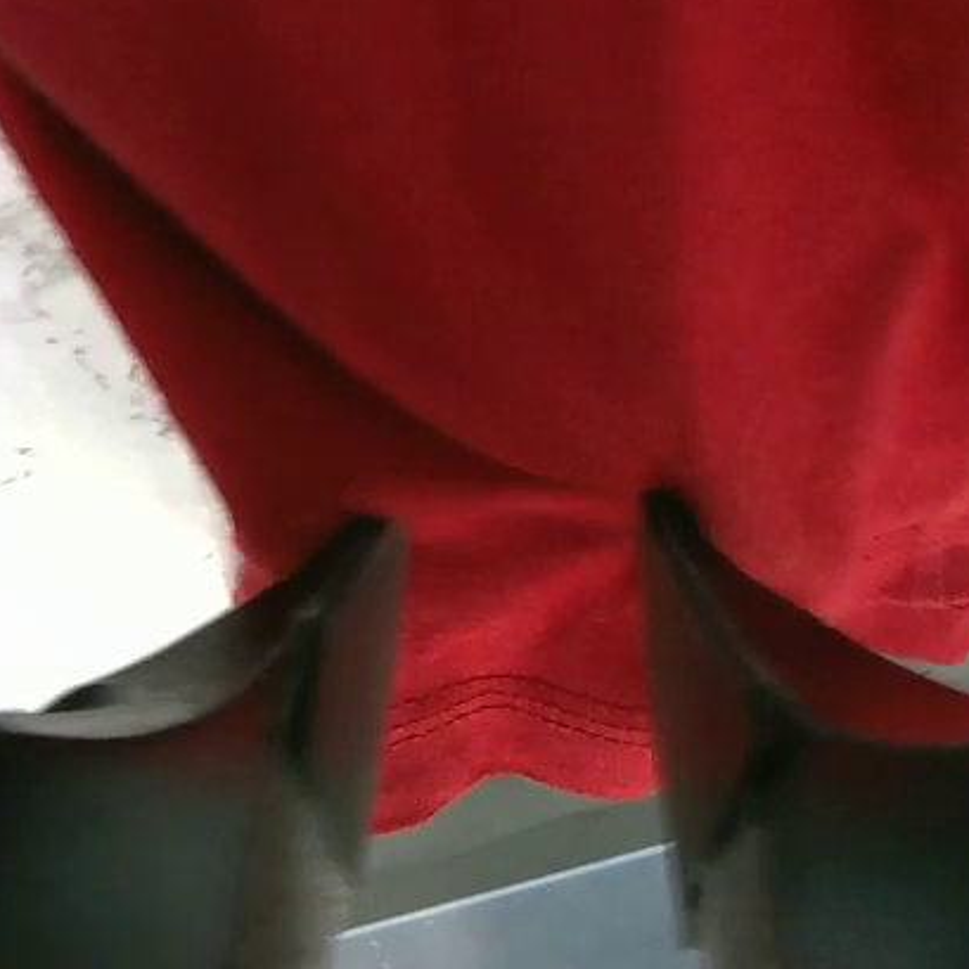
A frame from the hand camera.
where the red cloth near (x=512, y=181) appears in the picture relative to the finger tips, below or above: Above.
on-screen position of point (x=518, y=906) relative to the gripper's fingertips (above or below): Below.
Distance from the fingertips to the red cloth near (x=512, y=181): 6.3 cm.
